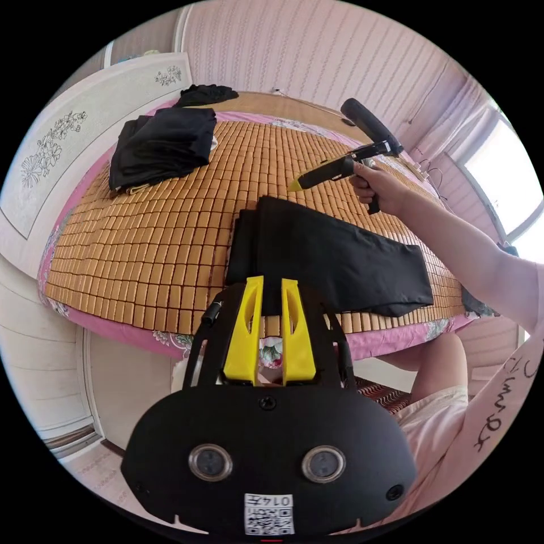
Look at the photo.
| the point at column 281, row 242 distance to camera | 30.3 cm |
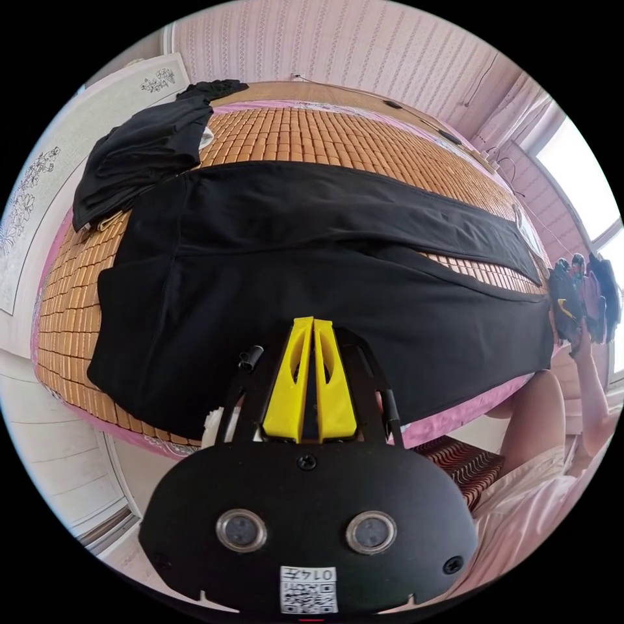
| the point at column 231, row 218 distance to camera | 20.2 cm |
